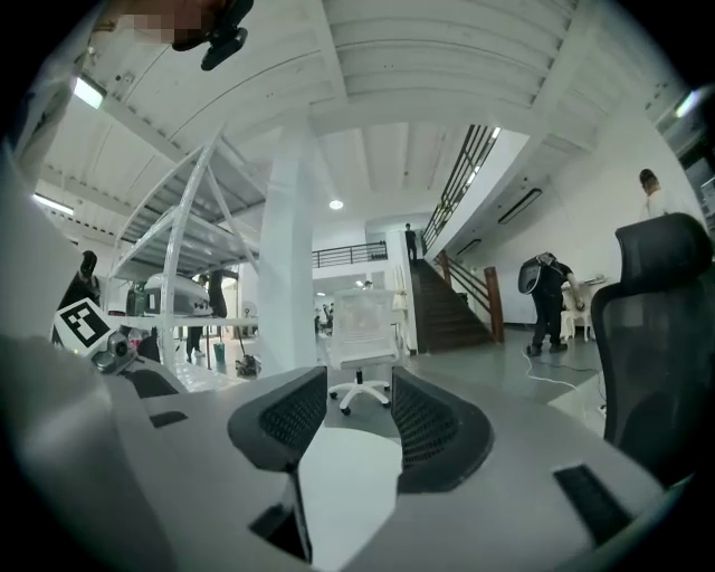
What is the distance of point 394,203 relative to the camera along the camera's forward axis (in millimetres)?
5616

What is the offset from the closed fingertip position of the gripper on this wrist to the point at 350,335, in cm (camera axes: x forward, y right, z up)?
(102.8, -4.9, -30.2)

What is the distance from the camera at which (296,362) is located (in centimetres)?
74.1

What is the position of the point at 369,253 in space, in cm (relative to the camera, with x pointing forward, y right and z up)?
(651.3, 42.6, 122.7)

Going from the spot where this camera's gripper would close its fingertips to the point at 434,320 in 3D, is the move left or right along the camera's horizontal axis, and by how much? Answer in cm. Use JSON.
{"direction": "right", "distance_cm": 148.3}

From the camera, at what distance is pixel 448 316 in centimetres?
315.1

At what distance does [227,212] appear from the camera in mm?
649

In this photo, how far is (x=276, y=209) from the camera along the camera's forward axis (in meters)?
0.880

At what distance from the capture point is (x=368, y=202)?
225.46 inches

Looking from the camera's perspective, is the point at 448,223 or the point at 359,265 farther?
the point at 359,265

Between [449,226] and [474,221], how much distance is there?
735mm

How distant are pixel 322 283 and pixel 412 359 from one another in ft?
16.239

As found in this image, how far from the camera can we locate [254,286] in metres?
4.854

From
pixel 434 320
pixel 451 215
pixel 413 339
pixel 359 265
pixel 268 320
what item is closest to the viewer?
pixel 268 320

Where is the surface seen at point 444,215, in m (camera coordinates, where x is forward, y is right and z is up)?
(4.211, 2.384, 1.931)

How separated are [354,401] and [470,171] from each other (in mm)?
4127

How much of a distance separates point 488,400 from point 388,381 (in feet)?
3.108

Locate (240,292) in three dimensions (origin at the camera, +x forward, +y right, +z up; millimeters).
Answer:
(4827, -3809, -252)

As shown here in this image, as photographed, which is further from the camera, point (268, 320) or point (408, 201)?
point (408, 201)

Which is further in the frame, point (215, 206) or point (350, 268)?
point (350, 268)

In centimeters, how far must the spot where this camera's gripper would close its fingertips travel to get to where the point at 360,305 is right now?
103.5

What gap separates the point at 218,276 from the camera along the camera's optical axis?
4.906 feet

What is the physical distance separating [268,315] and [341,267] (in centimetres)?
586.2

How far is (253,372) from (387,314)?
2008 millimetres

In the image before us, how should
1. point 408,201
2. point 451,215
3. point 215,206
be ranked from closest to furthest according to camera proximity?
point 215,206, point 451,215, point 408,201

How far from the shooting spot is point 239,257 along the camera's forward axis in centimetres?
100.4

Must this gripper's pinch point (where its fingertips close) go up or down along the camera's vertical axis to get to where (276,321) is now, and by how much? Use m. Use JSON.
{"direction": "down", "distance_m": 0.128}
